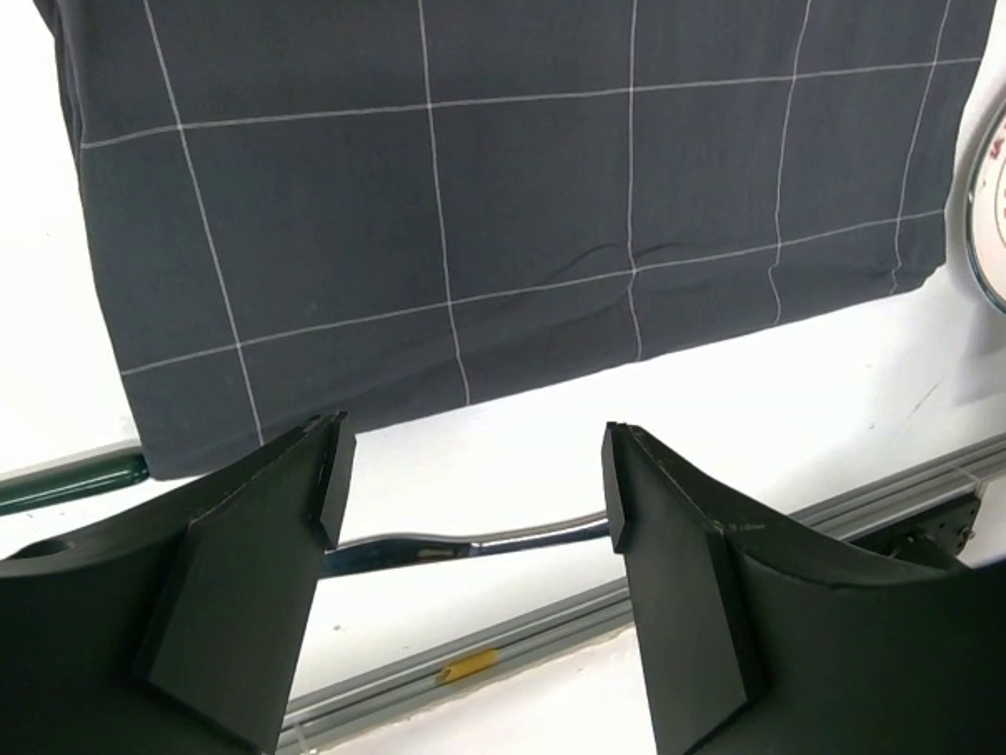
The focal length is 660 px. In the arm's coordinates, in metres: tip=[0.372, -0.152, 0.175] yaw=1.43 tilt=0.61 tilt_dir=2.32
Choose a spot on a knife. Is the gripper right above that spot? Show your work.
Knife: pixel (452, 542)
Spot straight below the gripper: (341, 261)
Error right in the picture ≈ 0.049 m
Error up in the picture ≈ -0.176 m
Picture right, in the arm's axes = (cos(yaw), sin(yaw)) = (cos(1.43), sin(1.43)) = (0.140, 0.990)
Picture up, in the arm's axes = (-sin(yaw), cos(yaw)) = (-0.990, 0.140)
Move = error right · picture right + error up · picture up = 0.049 · (0.140, 0.990) + (-0.176) · (-0.990, 0.140) = (0.181, 0.024) m
Target = tip + move = (0.372, -0.152) + (0.181, 0.024) = (0.553, -0.128) m
Length of the move = √(0.181² + 0.024²) = 0.183 m
Lined up (within 0.02 m)? 0.183 ≥ 0.02, so no
